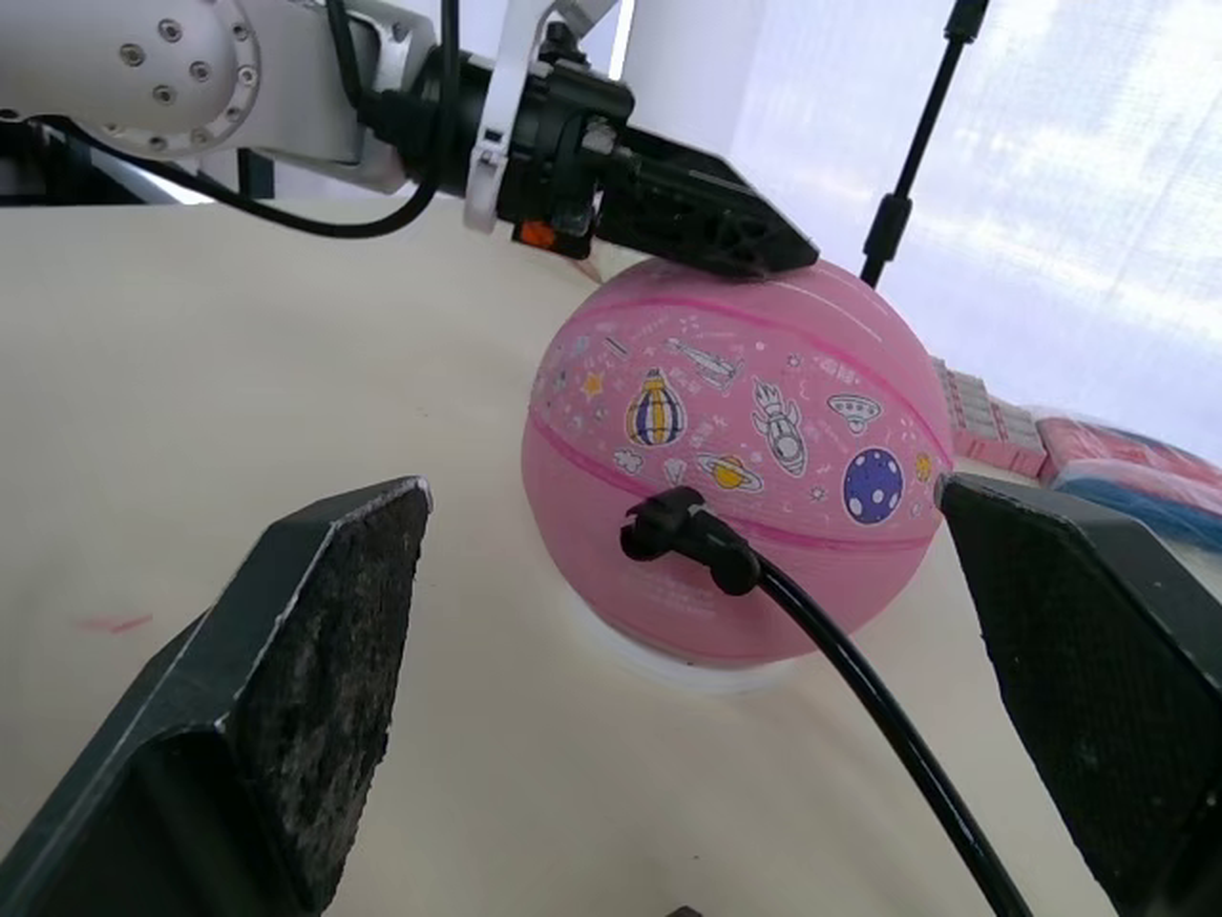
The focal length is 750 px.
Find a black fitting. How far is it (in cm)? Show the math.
Location: (673, 520)
Edges: (629, 512), (757, 558)
Size in the image = √((757 − 629)² + (558 − 512)²) = 136 px
Actual size ≈ 3.8 cm
Depth = focal length × actual size ÷ size in the image = 750 × 3.8 ÷ 136 = 21.0 cm
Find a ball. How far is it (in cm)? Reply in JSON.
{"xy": [783, 396], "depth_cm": 24.1}
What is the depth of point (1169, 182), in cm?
62.4
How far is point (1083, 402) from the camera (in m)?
0.701
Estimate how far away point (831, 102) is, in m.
0.816
